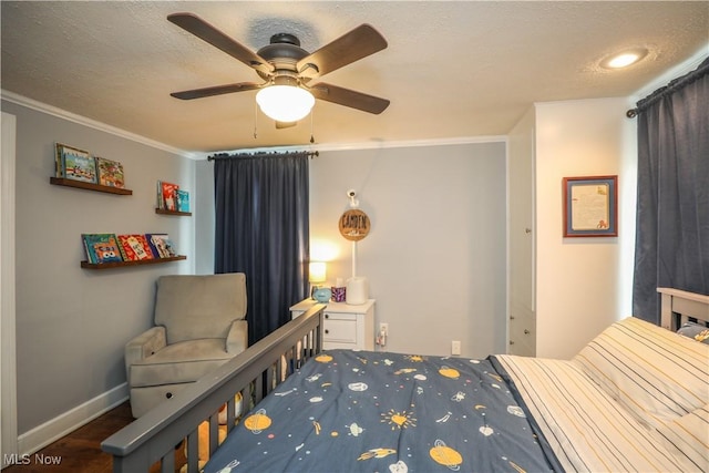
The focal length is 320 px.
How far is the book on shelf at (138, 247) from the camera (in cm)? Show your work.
Edges: (117, 235), (154, 257)
Real span ≈ 38.4 cm
Span in the image = √((154 − 117)² + (257 − 235)²) = 43 px
Distance = focal length × real span ÷ span in the image = 320 × 38.4 ÷ 43 = 285.8 cm
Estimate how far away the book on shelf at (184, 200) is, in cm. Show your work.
Edges: (183, 190), (183, 212)
Real span ≈ 23.7 cm
Span in the image = 212 − 190 = 22 px
Distance = focal length × real span ÷ span in the image = 320 × 23.7 ÷ 22 = 344.7 cm
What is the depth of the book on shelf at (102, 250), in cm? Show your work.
Edges: (83, 249), (119, 249)
Real span ≈ 28.7 cm
Span in the image = 119 − 83 = 36 px
Distance = focal length × real span ÷ span in the image = 320 × 28.7 ÷ 36 = 255.1 cm
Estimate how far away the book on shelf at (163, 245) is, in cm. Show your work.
Edges: (145, 233), (177, 255)
Real span ≈ 37.6 cm
Span in the image = √((177 − 145)² + (255 − 233)²) = 39 px
Distance = focal length × real span ÷ span in the image = 320 × 37.6 ÷ 39 = 308.5 cm
